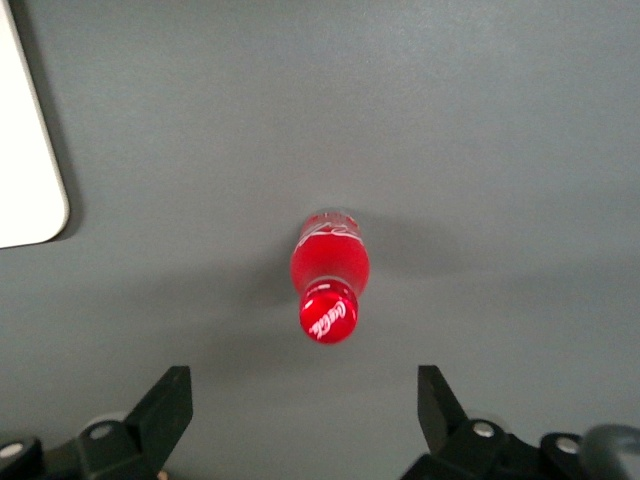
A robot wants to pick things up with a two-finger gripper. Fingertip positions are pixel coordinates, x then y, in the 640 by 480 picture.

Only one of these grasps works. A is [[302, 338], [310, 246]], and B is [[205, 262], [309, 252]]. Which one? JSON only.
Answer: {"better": "A", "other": "misses"}

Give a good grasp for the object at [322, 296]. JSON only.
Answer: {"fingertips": [[282, 296], [374, 293]]}

